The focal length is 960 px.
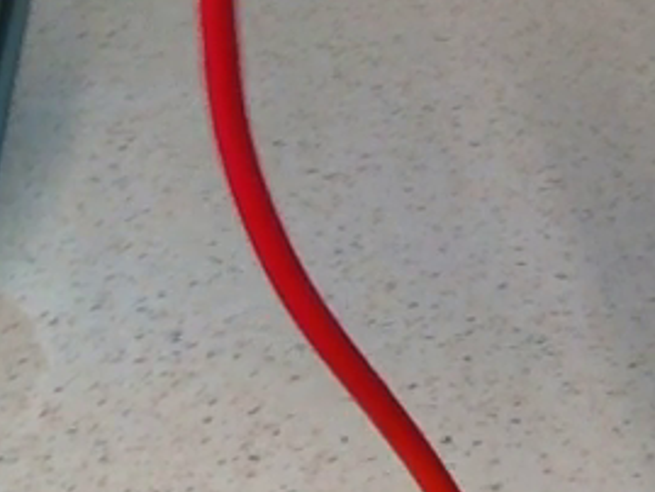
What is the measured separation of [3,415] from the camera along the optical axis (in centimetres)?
39.5

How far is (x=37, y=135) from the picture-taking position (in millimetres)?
500

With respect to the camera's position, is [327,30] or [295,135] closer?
[295,135]

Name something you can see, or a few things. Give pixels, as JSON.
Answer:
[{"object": "red cable", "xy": [308, 291]}]

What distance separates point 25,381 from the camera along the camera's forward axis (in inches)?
15.96

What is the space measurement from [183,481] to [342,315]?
9.4 centimetres

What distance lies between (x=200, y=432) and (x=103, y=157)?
166 mm

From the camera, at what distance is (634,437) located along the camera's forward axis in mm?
365

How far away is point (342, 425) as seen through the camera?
1.246 feet

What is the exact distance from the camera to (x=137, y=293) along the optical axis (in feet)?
1.411

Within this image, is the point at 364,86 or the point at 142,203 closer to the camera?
the point at 142,203

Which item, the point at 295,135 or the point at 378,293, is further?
the point at 295,135

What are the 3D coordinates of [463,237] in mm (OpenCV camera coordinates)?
(63, -4, 437)

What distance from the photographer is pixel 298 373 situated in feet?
1.301

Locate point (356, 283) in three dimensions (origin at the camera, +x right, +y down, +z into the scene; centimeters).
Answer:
(1.4, 1.7, 42.4)

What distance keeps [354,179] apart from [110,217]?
0.375 feet

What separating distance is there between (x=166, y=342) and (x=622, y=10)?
0.324 m

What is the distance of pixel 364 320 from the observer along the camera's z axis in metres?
0.411
